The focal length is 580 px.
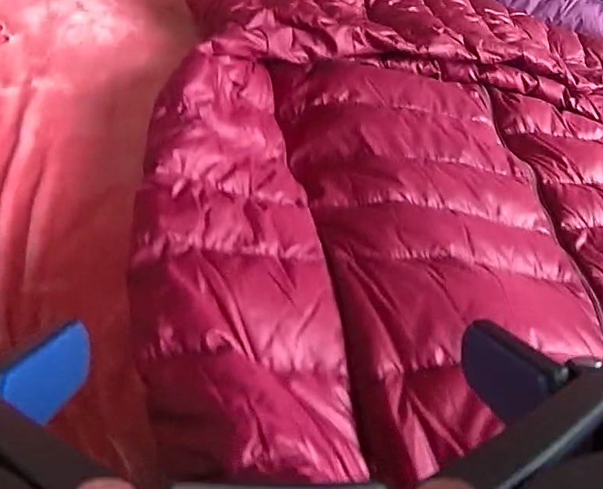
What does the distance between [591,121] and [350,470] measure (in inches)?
13.79

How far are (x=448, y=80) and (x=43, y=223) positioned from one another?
0.291m

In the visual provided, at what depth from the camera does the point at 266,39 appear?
33.5 cm

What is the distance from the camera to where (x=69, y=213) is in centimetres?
27.6

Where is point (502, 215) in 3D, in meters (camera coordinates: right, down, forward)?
(0.112, -0.014, 0.307)

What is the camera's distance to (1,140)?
0.295 meters

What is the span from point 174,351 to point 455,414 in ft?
0.348

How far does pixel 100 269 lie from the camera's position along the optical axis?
26.2 centimetres

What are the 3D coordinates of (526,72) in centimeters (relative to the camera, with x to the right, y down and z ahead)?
(17.6, -13.0, 40.7)

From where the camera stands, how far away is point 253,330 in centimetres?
21.2

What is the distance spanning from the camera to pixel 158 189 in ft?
0.809

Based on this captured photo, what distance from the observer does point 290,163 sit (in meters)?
0.318

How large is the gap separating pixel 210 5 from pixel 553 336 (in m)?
0.305

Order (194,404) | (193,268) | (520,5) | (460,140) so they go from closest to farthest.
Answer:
(194,404) → (193,268) → (460,140) → (520,5)

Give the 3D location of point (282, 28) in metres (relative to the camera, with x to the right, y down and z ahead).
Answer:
(-0.011, -0.136, 0.345)

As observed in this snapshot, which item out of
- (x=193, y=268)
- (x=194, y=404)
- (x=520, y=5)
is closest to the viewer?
(x=194, y=404)

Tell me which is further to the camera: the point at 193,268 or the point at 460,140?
the point at 460,140

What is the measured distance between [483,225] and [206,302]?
0.505 feet

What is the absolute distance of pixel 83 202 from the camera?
279mm

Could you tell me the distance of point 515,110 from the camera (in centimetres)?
39.1

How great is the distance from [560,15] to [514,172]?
1.226 ft

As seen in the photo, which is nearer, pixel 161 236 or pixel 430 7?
pixel 161 236

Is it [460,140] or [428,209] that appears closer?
[428,209]
